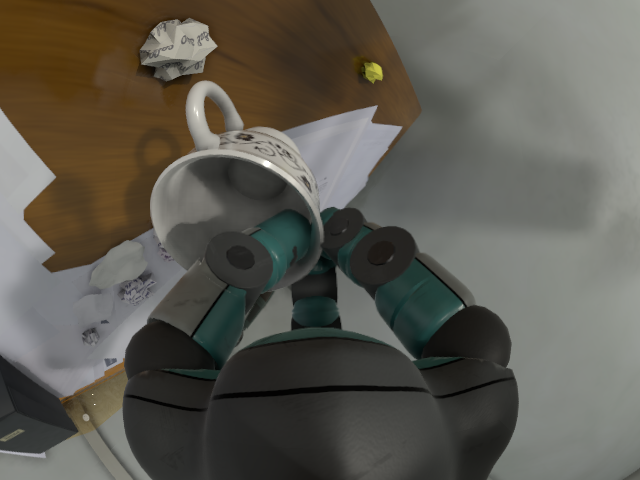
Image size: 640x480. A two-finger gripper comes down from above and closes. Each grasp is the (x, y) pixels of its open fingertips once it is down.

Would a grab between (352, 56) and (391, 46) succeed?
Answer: No

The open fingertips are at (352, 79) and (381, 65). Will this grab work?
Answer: Yes

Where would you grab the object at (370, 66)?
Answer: [[357, 84], [377, 54]]

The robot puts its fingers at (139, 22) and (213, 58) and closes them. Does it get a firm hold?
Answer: Yes

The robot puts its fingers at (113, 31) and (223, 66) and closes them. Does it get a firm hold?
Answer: Yes

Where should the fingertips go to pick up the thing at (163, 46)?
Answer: [[143, 93], [213, 5]]

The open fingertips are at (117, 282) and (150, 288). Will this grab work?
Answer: Yes

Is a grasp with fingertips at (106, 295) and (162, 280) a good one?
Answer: Yes

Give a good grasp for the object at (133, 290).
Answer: [[109, 299], [161, 269]]

